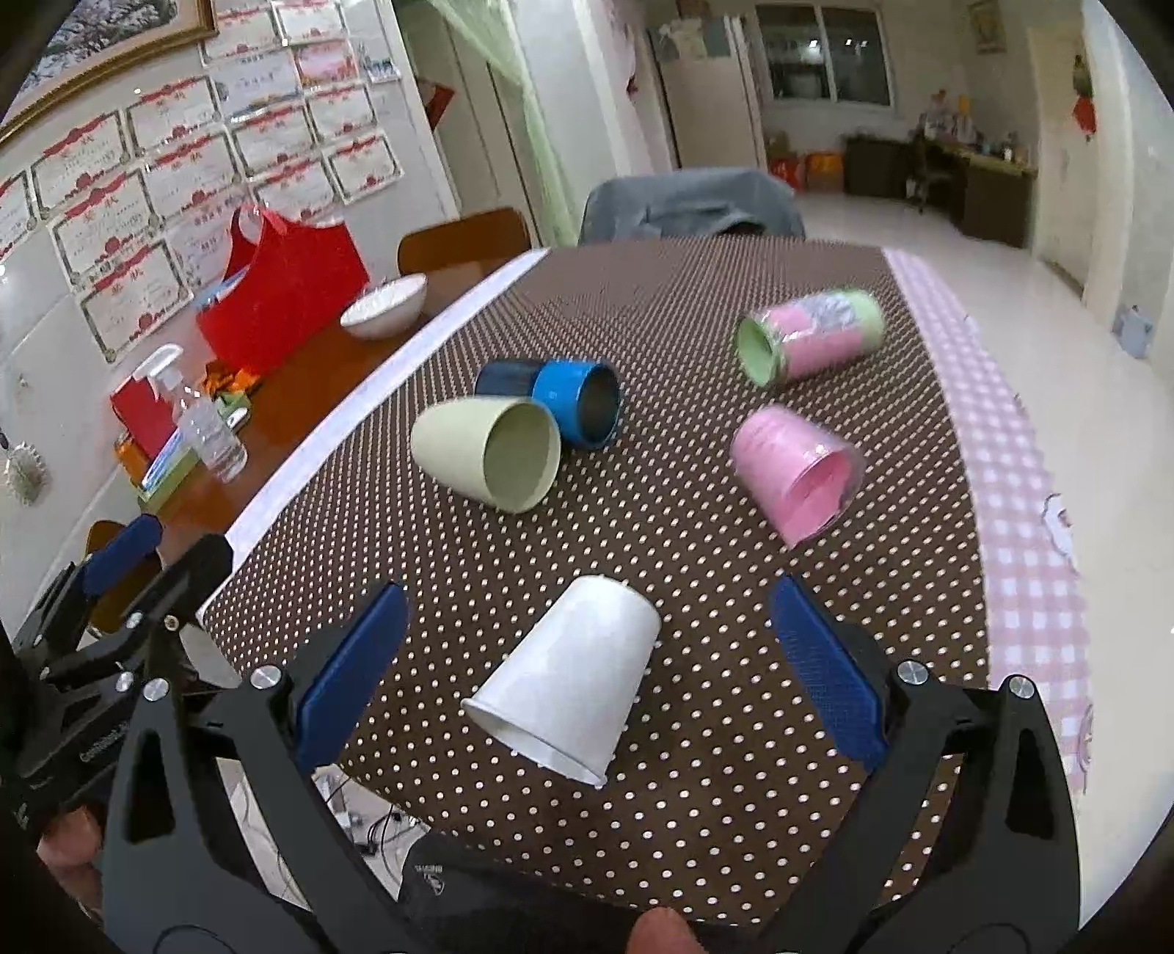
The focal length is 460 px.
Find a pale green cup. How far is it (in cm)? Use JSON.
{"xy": [458, 445], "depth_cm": 29.6}
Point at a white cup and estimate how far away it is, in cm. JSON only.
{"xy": [560, 700], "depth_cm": 16.0}
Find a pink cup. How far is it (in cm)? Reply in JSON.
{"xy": [797, 468], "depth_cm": 22.5}
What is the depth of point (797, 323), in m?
0.327
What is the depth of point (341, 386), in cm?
59.4
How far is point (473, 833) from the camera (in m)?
0.163
